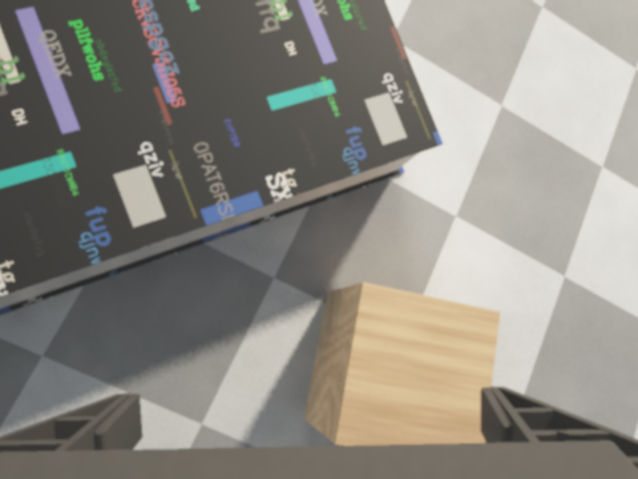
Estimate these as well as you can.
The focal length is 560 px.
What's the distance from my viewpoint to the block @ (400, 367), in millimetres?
Approx. 129 millimetres.

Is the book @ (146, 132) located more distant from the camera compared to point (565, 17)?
No.

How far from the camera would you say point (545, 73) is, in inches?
Approx. 7.6 inches.

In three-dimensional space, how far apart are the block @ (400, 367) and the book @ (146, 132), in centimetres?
Approx. 8.0 centimetres.

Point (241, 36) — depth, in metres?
Approx. 0.140 metres.

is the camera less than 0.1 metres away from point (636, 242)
No.

